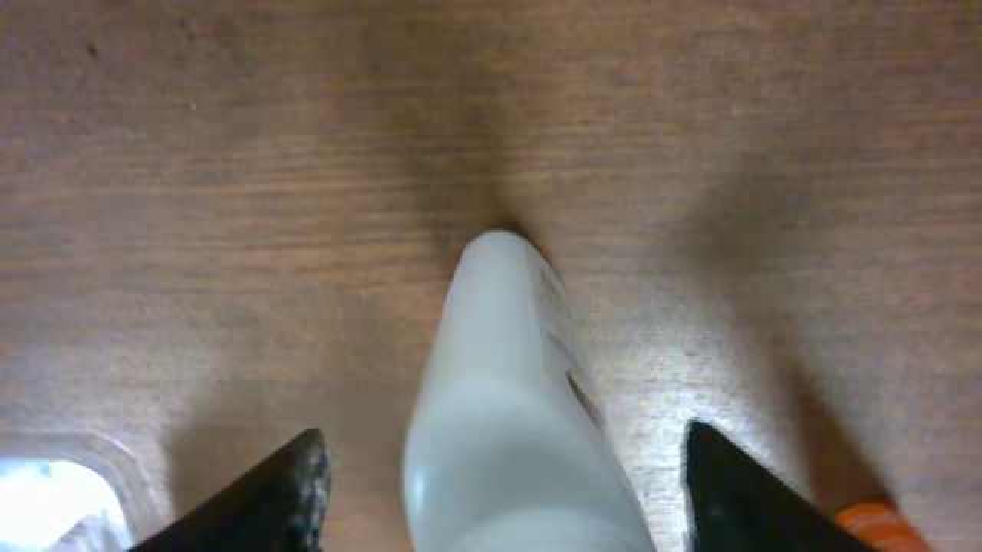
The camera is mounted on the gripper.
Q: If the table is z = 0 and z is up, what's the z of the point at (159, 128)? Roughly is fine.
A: 0 inches
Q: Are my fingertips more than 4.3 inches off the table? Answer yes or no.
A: no
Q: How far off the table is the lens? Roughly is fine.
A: 6 inches
